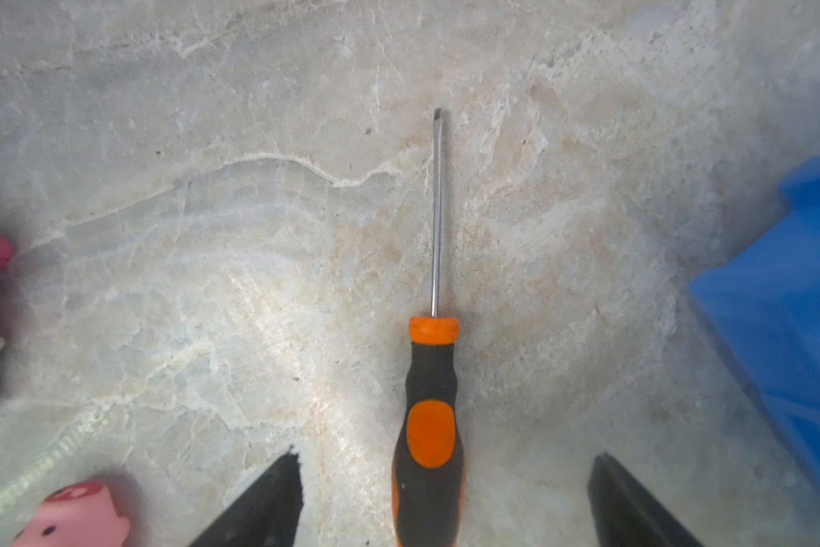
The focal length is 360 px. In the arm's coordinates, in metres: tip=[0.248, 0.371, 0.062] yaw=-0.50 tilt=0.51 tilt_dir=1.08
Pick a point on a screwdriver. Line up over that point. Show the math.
Screwdriver: pixel (431, 370)
Where the gripper would land: (448, 427)
Error right in the picture ≈ -0.006 m
Error up in the picture ≈ 0.017 m
Picture right, in the arm's axes = (cos(yaw), sin(yaw)) = (cos(-0.50), sin(-0.50)) = (0.878, -0.479)
Picture up, in the arm's axes = (-sin(yaw), cos(yaw)) = (0.479, 0.878)
Move = error right · picture right + error up · picture up = -0.006 · (0.878, -0.479) + 0.017 · (0.479, 0.878) = (0.003, 0.018) m
Goal = tip + move = (0.248, 0.371) + (0.003, 0.018) = (0.251, 0.389) m
Distance to move = √(0.003² + 0.018²) = 0.018 m
Lined up to begin with (within 0.02 m)? 0.018 < 0.02, so yes
